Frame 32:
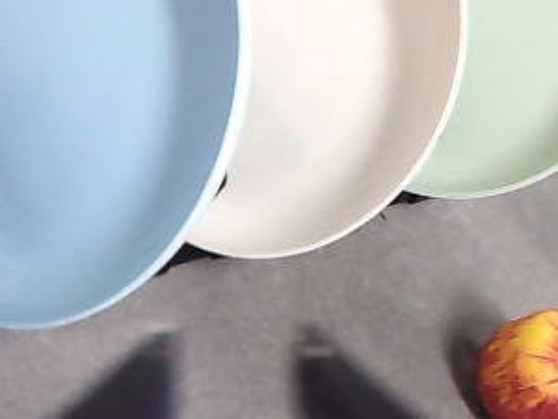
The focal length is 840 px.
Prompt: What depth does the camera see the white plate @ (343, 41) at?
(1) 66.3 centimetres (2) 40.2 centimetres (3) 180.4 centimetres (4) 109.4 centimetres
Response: 2

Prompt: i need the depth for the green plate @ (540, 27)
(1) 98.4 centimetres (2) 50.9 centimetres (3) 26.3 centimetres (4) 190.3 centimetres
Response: 2

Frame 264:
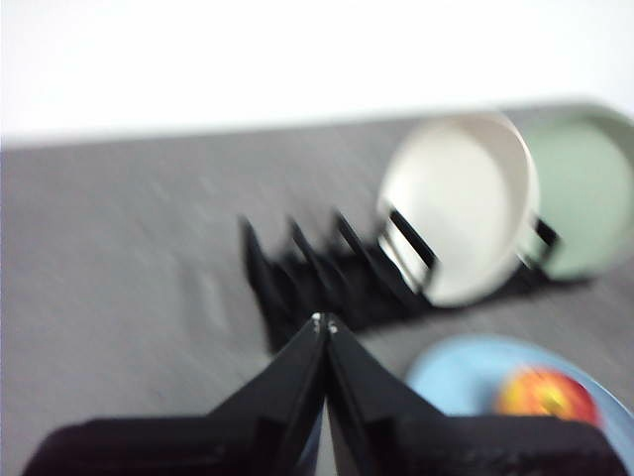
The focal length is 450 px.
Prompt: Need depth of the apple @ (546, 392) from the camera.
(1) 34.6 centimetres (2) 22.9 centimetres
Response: 1

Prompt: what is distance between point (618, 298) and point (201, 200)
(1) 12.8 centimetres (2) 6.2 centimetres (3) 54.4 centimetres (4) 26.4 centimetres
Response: 3

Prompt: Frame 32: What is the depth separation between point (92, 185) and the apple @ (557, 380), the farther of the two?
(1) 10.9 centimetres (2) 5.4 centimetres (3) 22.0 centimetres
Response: 1

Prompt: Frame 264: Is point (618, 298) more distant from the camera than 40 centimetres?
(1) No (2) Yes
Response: 2

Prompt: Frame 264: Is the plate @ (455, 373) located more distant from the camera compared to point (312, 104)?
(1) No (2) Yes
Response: 1

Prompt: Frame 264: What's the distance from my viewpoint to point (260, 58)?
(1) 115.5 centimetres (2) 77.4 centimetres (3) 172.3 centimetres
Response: 2

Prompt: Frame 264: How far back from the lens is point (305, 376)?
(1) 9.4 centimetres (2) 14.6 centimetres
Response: 1

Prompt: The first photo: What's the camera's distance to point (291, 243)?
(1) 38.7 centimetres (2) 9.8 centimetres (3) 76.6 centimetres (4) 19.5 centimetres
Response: 1

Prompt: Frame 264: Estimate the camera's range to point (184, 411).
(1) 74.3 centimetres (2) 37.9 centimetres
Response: 2

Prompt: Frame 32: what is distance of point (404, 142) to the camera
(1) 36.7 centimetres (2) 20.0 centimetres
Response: 1

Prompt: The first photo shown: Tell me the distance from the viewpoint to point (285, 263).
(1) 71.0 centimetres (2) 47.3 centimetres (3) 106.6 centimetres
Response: 2

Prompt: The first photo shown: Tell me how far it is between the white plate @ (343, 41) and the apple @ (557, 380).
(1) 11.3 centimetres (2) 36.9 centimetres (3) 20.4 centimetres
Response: 3

